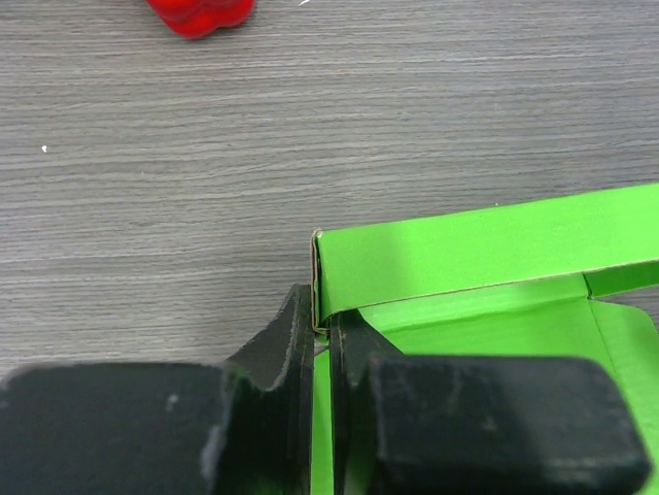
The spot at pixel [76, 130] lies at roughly 19.2cm from the camera.
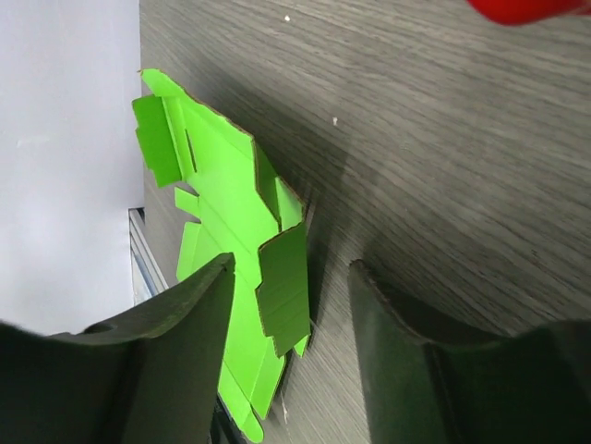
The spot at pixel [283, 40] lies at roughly 16.2cm from the camera.
